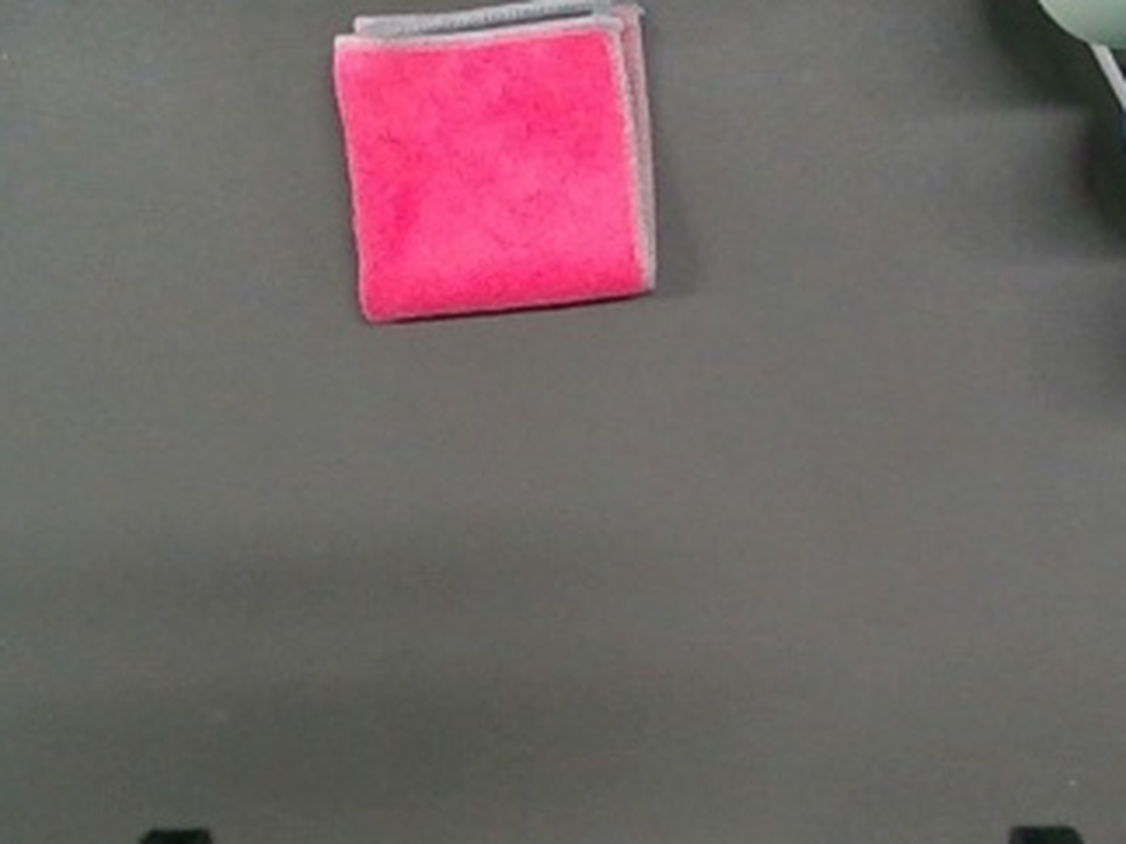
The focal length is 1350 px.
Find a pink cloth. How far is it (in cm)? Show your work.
Pixel: (500, 123)
Opposite edges: (484, 10), (512, 309)
Size in pixels = √((512 − 484)² + (309 − 10)²) = 300 px
Physical size ≈ 12.0 cm
Depth = focal length × physical size ÷ size in pixels = 1350 × 12.0 ÷ 300 = 54.0 cm
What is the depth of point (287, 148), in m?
0.557
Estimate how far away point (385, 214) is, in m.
0.546
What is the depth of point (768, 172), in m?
0.557
